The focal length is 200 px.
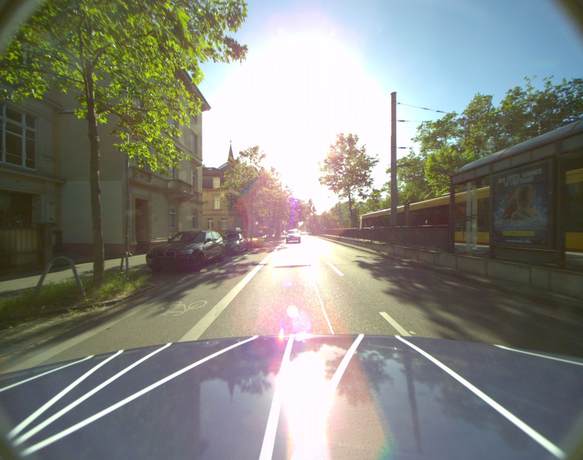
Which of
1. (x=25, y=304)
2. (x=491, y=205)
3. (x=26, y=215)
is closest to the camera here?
(x=25, y=304)

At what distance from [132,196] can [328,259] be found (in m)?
12.1

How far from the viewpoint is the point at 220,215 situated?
33727 mm

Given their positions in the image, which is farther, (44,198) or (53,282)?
(44,198)

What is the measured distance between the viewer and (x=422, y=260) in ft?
26.6

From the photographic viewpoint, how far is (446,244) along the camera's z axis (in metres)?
7.04

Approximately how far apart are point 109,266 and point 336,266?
410 inches

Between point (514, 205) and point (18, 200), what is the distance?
21.8 metres

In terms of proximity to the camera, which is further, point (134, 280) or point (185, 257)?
point (185, 257)

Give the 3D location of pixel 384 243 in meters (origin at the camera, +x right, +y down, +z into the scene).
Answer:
(5.22, 0.61, 11.57)

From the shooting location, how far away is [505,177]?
499 cm

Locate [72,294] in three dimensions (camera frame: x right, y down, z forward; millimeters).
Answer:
(-4972, 1407, 4616)

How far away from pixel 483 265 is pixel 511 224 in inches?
47.9

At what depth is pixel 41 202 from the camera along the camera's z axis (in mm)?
10790

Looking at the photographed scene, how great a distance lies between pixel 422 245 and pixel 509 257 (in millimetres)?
3295

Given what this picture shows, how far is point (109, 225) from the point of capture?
37.8 feet

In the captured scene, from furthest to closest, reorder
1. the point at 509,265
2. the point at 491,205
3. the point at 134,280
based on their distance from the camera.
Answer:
the point at 134,280 → the point at 491,205 → the point at 509,265

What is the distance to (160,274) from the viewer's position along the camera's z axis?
8166mm

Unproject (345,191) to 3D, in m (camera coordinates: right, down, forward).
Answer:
(5.42, -4.19, 20.91)

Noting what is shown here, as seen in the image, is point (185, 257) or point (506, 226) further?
point (185, 257)

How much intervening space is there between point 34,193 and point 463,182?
19.2 m

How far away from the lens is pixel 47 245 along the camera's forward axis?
26.5 ft

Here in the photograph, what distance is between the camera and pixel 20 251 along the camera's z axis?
750 centimetres
